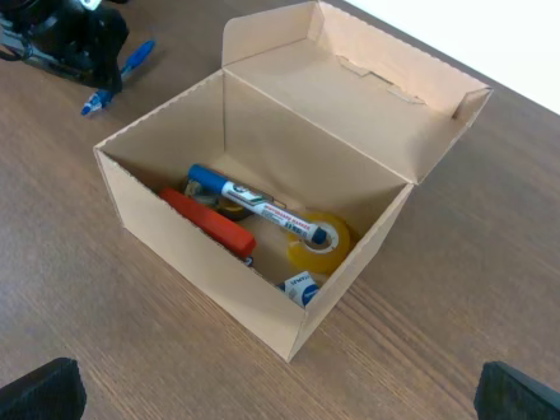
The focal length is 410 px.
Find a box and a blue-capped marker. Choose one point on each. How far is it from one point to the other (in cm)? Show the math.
Box: at (331, 112), depth ≈ 34.4 cm
Blue-capped marker: at (215, 183), depth ≈ 37.1 cm
Difference across the image ≈ 11.5 cm
Depth difference = 37.1 - 34.4 = 2.7 cm
Straight-line distance = √(difference across the image² + depth difference²) = √(11.5² + 2.7²) = 11.8 cm
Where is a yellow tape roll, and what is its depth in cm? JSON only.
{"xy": [317, 260], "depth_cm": 35.8}
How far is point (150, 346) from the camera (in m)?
0.317
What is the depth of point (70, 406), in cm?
9.0
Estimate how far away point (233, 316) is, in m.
0.334
